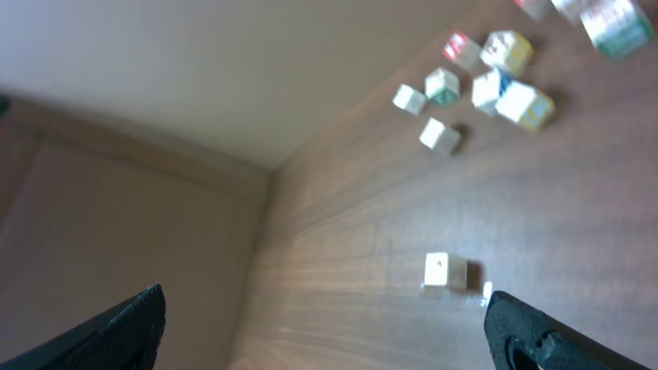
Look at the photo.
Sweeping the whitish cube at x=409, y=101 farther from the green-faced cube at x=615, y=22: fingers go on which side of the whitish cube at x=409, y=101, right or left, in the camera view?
Right
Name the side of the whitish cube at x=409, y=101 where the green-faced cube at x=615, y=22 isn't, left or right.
Left
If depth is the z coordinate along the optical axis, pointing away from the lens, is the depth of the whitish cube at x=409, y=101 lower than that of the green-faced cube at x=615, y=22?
No
